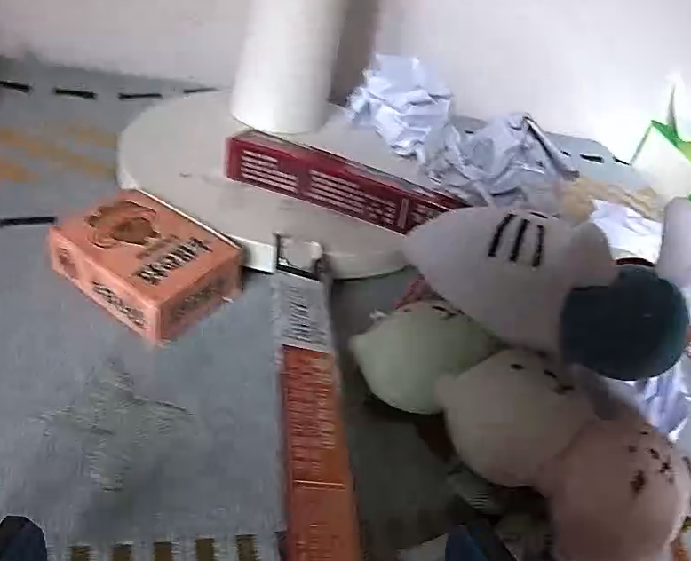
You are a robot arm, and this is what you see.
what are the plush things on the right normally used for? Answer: They're soft toys, normally for playing with, cuddling or decoration.
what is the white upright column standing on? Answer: the round pale base
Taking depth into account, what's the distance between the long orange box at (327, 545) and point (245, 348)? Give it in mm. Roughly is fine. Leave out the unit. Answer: 78
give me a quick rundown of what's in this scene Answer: It's a cluttered grey patterned fabric surface with several cardboard boxes on it and a round, pale base with a white upright column. Crumpled white paper lies at the back. On the right there's a pile of soft plush toys in pale colours, with a dark teal rounded part on the top one.
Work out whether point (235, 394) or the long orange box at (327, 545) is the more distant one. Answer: point (235, 394)
